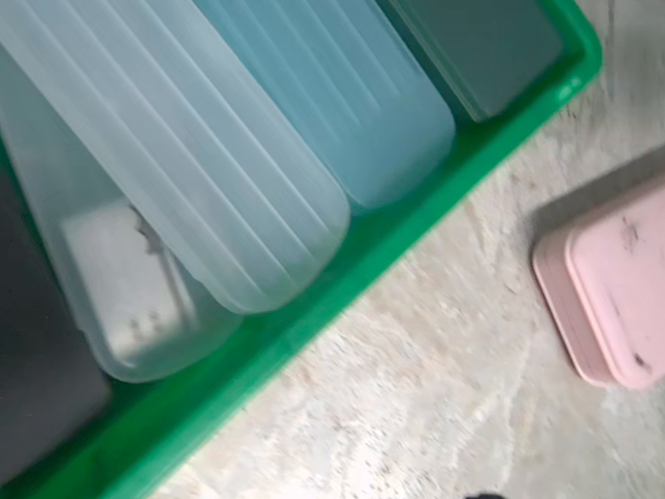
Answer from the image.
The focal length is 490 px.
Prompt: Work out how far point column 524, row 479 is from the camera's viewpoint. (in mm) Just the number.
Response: 307

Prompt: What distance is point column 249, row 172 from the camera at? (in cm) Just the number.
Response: 22.8

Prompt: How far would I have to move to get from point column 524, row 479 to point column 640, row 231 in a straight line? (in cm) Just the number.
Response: 14.7

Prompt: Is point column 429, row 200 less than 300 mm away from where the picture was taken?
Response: yep

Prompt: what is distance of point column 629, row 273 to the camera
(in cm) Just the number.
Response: 32.0

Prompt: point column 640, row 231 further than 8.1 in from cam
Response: yep

